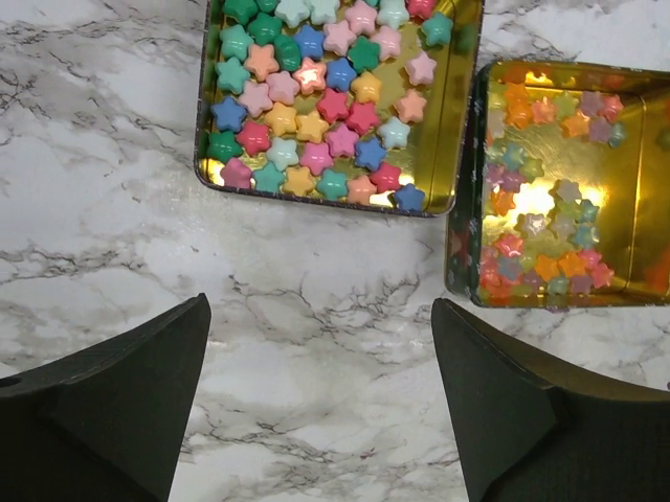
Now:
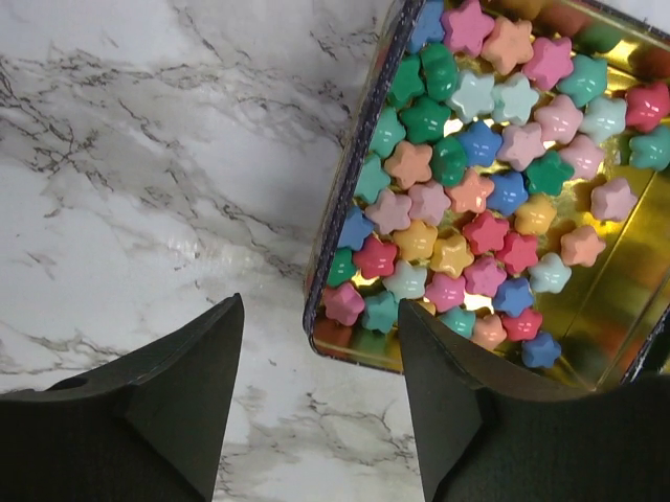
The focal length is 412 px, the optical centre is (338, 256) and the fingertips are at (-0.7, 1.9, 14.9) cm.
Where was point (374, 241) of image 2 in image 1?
[249, 124]
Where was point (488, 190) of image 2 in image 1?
[322, 70]
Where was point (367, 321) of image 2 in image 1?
[256, 184]
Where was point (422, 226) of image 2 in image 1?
[282, 106]
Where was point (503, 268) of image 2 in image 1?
[354, 129]
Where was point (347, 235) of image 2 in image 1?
[225, 118]
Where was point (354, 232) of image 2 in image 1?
[231, 117]
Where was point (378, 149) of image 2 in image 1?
[236, 54]
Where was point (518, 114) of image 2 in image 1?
[326, 12]
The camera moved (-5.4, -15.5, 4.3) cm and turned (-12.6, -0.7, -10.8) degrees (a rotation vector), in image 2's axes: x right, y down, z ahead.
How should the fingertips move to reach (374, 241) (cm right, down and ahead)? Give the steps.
In image 1: (249, 124)
Lens distortion: small
Without the rotation = (249, 124) rotated by (12.6, 0.7, 10.8) degrees = (283, -1)
Shift in y = -1 − 241 = -242 px
Pixels from centre = -1 − 256 = -257 px
Depth = (focal length × move down − pixels from centre × move ahead) ÷ shift = (412 × (-15.5) − (-257) × 4.3) ÷ (-242) = (-6386 − (-1105.1)) ÷ (-242) = -5280.9 ÷ (-242) = 21.8 cm
Right of the camera = (x − centre x) × depth ÷ focal length = (374 − 338) × 21.8 ÷ 412 = 1.9 cm
Down from the camera = (y − centre y) × depth ÷ focal length = (241 − 256) × 21.8 ÷ 412 = -0.8 cm
From the fingertips = (right, down, depth) − fingertips = (1.9, -0.8, 21.8) − (-0.7, 1.9, 14.9) = (2.6, -2.7, 6.9) cm
Would the fingertips close on that exact spot? no
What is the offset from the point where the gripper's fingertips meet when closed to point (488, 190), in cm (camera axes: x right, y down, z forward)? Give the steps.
In image 1: (322, 70)
Lens distortion: small
Without the rotation = (322, 70) rotated by (12.6, 0.7, 10.8) degrees = (375, -52)
Shift in y = -52 − 190 = -242 px
Pixels from centre = -52 − 256 = -308 px
Depth = (focal length × move down − pixels from centre × move ahead) ÷ shift = (412 × (-15.5) − (-308) × 4.3) ÷ (-242) = (-6386 − (-1324.4)) ÷ (-242) = -5061.6 ÷ (-242) = 20.9 cm
Right of the camera = (x − centre x) × depth ÷ focal length = (488 − 338) × 20.9 ÷ 412 = 7.6 cm
Down from the camera = (y − centre y) × depth ÷ focal length = (190 − 256) × 20.9 ÷ 412 = -3.3 cm
From the fingertips = (right, down, depth) − fingertips = (7.6, -3.3, 20.9) − (-0.7, 1.9, 14.9) = (8.3, -5.2, 6.0) cm
Would the fingertips close on that exact spot? no
